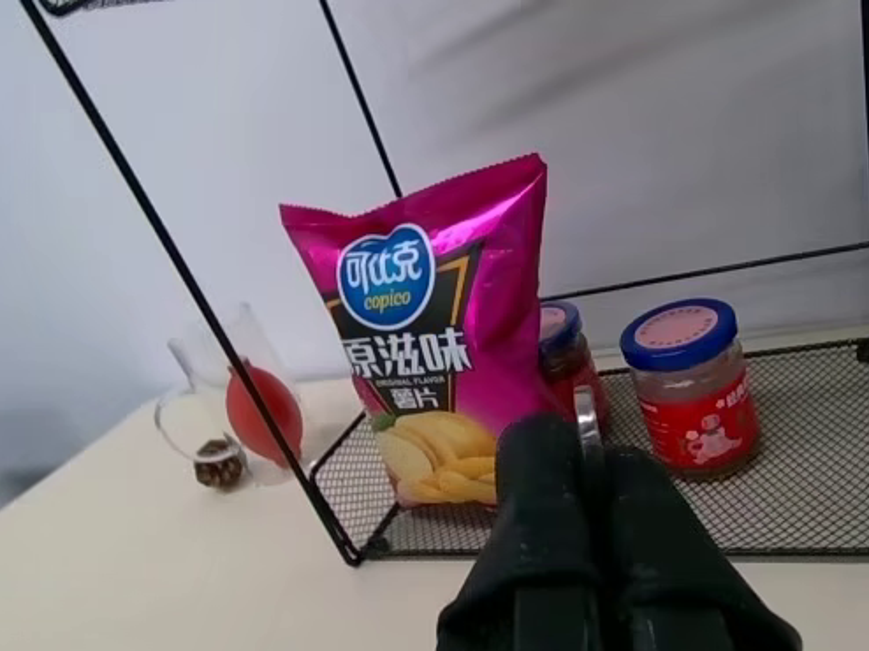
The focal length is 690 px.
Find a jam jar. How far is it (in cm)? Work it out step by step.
Position in the image: (683, 352)
Edge pixels: (672, 302), (708, 476)
Apparent size = sqrt((708 - 672)**2 + (476 - 302)**2) = 178 px
Real size ~ 9.6 cm
Distance = focal length * real size / apparent size = 690 * 9.6 / 178 = 37.2 cm
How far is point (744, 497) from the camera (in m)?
0.357
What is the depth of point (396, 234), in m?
0.330
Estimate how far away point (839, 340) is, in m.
0.448
